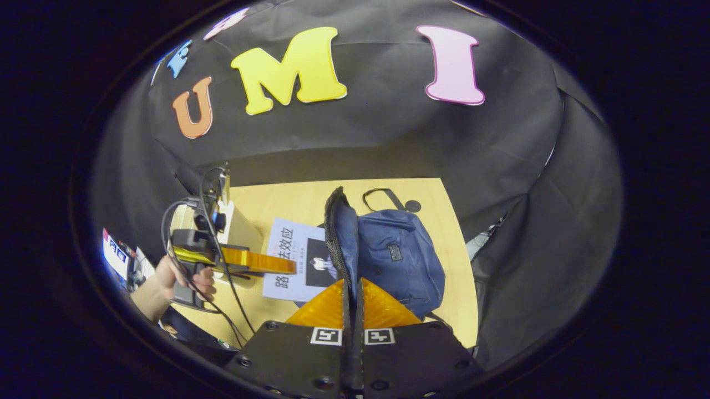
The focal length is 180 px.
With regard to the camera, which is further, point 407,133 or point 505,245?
point 505,245

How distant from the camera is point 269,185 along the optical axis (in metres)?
0.792

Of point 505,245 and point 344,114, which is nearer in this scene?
point 344,114

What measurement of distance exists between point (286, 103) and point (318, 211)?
44.2 cm

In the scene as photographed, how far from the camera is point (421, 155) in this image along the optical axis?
0.583 m

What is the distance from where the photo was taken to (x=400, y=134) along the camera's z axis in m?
0.518

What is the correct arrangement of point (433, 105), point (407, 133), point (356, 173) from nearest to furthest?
1. point (433, 105)
2. point (407, 133)
3. point (356, 173)

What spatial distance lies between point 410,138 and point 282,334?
2.042ft

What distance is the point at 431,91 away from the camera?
0.364 metres

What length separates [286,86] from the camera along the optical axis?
0.389 meters

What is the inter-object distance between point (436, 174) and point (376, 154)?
25.6cm

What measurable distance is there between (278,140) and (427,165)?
1.835ft

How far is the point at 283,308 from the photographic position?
0.441m

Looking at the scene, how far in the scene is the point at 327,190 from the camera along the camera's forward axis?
2.345ft

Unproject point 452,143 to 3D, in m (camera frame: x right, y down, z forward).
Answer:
(0.343, -0.283, 0.510)

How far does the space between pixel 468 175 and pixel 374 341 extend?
0.758m

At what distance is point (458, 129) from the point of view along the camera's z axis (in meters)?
0.458

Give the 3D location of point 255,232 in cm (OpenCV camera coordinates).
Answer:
(-33.0, 6.0, 55.8)

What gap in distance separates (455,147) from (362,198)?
40.2 cm

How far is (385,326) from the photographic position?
0.077 m

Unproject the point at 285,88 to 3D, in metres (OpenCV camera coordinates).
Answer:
(-0.201, -0.441, 0.394)

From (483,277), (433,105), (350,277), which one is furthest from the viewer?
(483,277)

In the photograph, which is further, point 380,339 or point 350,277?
point 350,277
